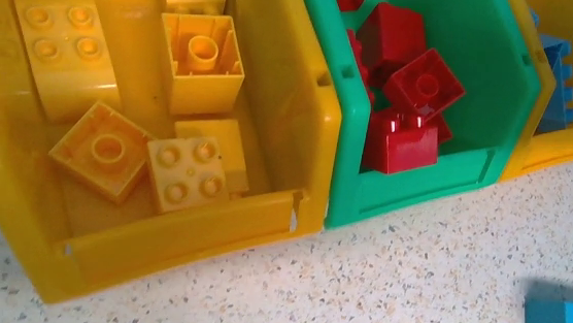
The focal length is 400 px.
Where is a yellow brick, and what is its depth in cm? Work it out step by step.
Pixel: (188, 176)
Endpoints: (150, 178), (221, 165)
Apparent size = √((221 − 150)² + (178 − 165)²) = 72 px
True size ≈ 3.1 cm
Distance from the camera = focal length × true size / apparent size = 400 × 3.1 / 72 = 17.2 cm
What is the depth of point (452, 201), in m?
0.27
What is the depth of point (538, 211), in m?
0.30
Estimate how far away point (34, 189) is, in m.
0.14
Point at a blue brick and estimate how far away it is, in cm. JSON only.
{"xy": [572, 321], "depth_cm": 25.1}
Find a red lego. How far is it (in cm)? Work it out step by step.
Pixel: (424, 88)
Endpoints: (397, 107), (449, 69)
Apparent size = √((449 − 397)² + (107 − 69)²) = 64 px
True size ≈ 3.5 cm
Distance from the camera = focal length × true size / apparent size = 400 × 3.5 / 64 = 21.9 cm
